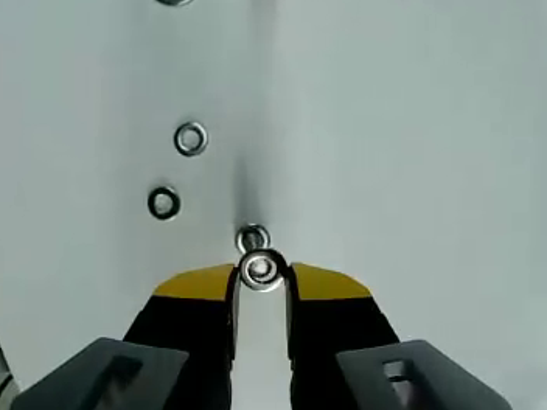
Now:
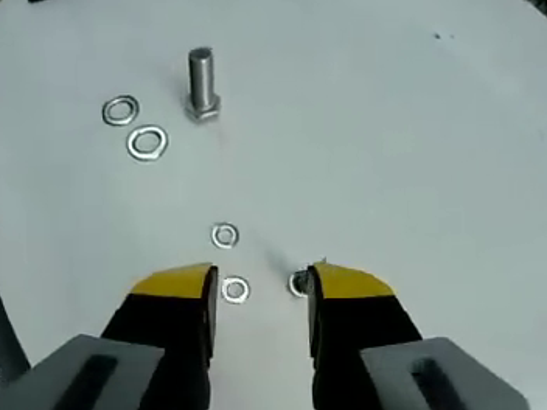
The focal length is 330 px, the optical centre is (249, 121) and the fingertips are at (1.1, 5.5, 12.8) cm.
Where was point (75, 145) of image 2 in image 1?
out of view
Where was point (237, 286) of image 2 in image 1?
[169, 201]
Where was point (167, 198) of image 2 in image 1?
[160, 61]
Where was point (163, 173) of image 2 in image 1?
[176, 29]
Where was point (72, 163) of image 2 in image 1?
out of view
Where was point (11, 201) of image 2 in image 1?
out of view
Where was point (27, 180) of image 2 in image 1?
out of view
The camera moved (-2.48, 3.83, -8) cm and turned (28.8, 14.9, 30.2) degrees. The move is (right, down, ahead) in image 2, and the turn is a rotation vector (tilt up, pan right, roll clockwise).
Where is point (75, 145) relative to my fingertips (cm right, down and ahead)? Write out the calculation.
Same point in image 1: out of view, so can't triangulate
Depth ≈ 26.4 cm
Right of the camera ≈ -15.6 cm
Down from the camera ≈ 2.1 cm
Offset = (right, down, depth) - fingertips = (-15.6, 2.1, 26.4) - (1.1, 5.5, 12.8) = (-16.7, -3.4, 13.6) cm
Between the fingers? no
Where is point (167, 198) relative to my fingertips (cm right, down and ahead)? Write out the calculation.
Same point in image 1: (160, 61)
Lens distortion: small
With the camera's turn undone = (160, 61) rotated by (-28.8, -14.9, -30.2) degrees = (75, 320)
Disparity in y = 320 - 198 = 122 px
Pixels from centre = 320 - 121 = 199 px
Depth = (focal length * move down - pixels from centre * move ahead) / disparity = (330 * 3.83 - 199 * (-8)) / 122 = (1263.9 - (-1592)) / 122 = 2855.9 / 122 = 23.4 cm
Right of the camera ≈ -6.1 cm
Down from the camera ≈ 5.7 cm
Offset = (right, down, depth) - fingertips = (-6.1, 5.7, 23.4) - (1.1, 5.5, 12.8) = (-7.2, 0.2, 10.6) cm
Between the fingers? no
